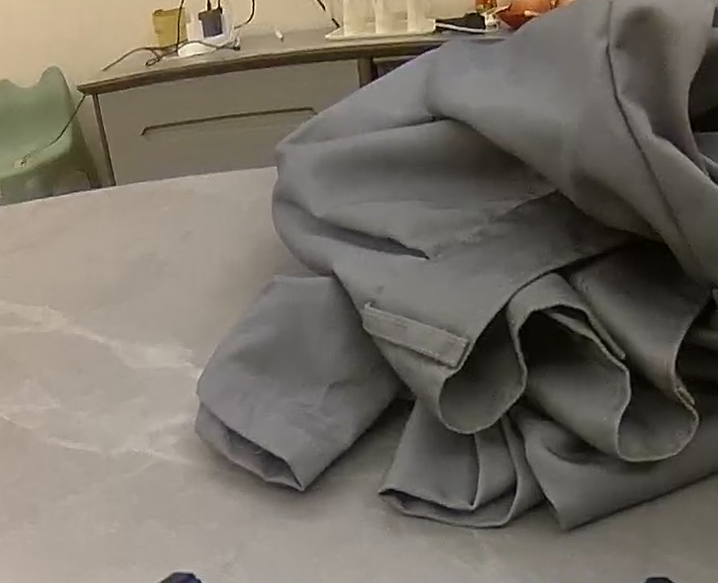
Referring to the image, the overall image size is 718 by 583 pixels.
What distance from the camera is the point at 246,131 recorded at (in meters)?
1.61

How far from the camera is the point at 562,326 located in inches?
10.52

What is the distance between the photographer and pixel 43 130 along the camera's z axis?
1.85 m

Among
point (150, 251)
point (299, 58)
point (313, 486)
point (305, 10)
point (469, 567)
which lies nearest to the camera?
point (469, 567)

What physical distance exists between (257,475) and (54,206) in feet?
1.59

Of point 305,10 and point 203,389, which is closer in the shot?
point 203,389

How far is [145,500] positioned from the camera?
11.96 inches

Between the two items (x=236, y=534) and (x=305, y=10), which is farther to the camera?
(x=305, y=10)

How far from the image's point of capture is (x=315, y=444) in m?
0.30

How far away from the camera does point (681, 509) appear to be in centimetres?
27.0

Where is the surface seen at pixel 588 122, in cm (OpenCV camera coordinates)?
(8.1, -6.4, 25.6)

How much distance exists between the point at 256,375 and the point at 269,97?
1337 mm

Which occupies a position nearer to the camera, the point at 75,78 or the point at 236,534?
the point at 236,534

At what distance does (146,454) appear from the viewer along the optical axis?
33.3 centimetres

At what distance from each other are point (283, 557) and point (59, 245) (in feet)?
1.35

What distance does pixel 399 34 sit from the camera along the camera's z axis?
156.2cm

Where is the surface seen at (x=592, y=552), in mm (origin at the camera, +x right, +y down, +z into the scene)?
(88, 97, 255)

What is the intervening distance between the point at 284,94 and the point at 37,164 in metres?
0.68

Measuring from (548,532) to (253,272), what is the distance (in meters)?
0.28

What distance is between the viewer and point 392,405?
0.34 meters

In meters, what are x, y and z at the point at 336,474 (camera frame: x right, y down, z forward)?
(-0.010, 0.078, 0.308)

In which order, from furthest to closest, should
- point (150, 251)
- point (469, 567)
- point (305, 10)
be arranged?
point (305, 10) > point (150, 251) > point (469, 567)

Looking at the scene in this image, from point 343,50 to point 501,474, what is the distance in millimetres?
1365
